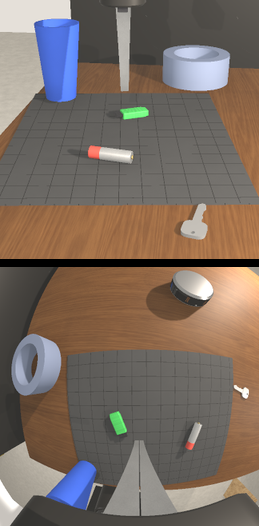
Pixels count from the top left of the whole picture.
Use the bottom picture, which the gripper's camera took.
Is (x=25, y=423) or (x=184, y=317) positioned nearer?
(x=184, y=317)

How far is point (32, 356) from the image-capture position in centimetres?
20.5

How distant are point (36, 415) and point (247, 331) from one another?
1.734 feet

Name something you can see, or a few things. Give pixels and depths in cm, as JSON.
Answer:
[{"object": "key", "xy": [242, 391], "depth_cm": 17.7}, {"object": "plug", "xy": [118, 424], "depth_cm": 19.6}, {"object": "can", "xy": [191, 288], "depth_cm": 13.5}, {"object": "battery", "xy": [193, 436], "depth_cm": 18.4}, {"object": "cup", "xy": [75, 485], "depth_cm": 14.6}]

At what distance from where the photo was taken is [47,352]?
164 mm

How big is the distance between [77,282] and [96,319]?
14.1 cm

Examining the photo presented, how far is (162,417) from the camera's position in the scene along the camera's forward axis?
0.650 ft

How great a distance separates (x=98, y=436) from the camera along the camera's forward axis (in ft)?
0.69

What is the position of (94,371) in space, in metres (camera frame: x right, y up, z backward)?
(-0.059, 0.042, -0.199)

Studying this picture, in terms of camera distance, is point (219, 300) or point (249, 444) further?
point (249, 444)

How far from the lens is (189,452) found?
201mm

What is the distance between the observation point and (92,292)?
0.18 m

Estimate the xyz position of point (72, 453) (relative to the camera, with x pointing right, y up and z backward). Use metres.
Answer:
(-0.125, -0.120, -0.225)

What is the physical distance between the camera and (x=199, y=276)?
0.13 m

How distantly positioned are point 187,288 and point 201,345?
0.366 ft

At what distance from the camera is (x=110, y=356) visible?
194 mm

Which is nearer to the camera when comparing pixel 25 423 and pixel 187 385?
pixel 187 385

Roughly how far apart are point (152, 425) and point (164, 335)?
155 mm
